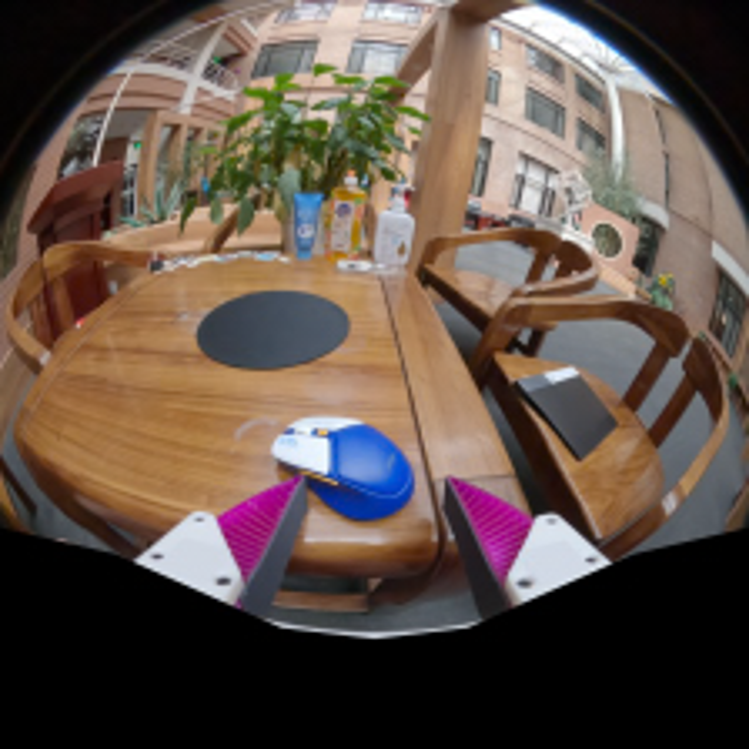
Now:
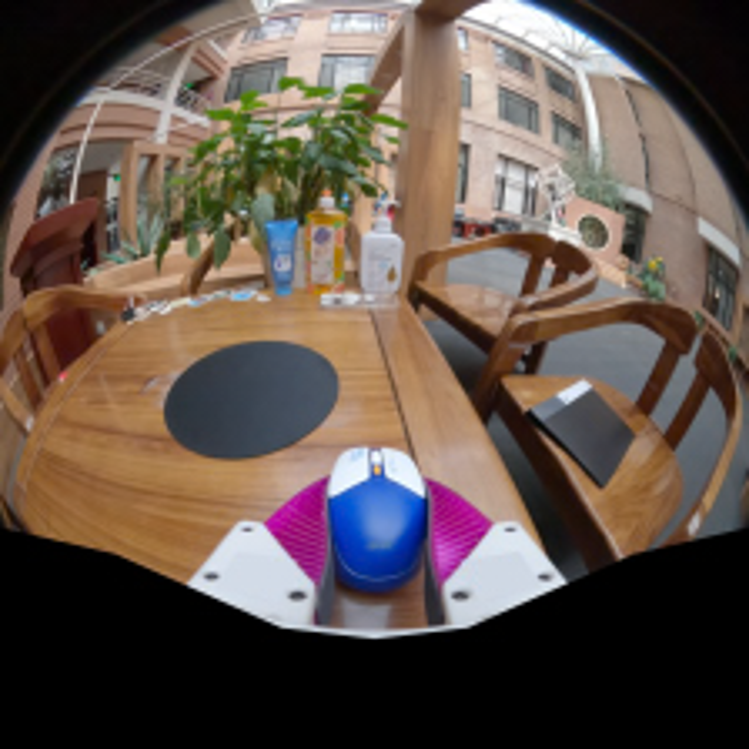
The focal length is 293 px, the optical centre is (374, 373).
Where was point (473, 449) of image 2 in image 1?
[455, 382]
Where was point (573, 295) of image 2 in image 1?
[571, 290]
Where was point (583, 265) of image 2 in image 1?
[584, 264]
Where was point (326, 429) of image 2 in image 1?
[336, 354]
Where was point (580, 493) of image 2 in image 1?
[557, 460]
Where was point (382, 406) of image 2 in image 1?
[384, 343]
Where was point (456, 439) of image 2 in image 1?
[442, 373]
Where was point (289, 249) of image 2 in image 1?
[313, 218]
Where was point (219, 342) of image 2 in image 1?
[245, 289]
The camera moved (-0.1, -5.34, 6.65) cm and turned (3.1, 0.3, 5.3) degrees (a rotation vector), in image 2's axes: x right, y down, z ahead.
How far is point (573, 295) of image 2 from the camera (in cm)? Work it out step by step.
Same point in image 1: (571, 290)
Lens distortion: too large to triangulate
Estimated depth ≈ 79.7 cm
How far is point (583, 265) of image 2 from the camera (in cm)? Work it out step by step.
Same point in image 1: (584, 264)
Lens distortion: too large to triangulate
Estimated depth ≈ 92.3 cm
